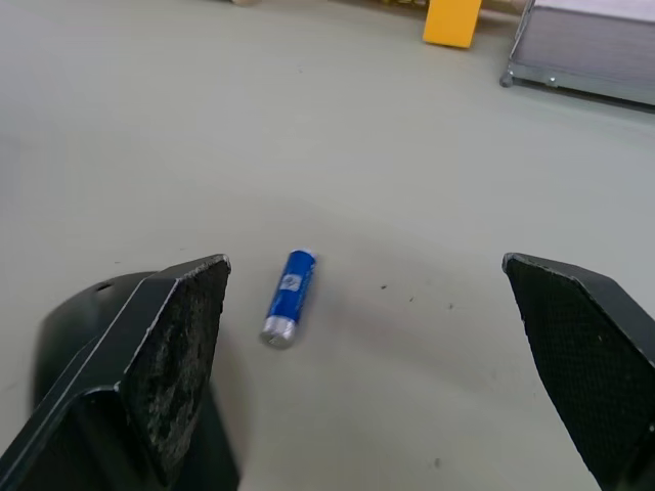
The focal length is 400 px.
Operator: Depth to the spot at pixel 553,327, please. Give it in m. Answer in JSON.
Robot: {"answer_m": 0.080}
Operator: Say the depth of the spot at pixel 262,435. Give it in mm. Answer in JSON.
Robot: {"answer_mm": 133}
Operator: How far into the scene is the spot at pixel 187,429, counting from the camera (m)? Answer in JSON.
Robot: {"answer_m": 0.073}
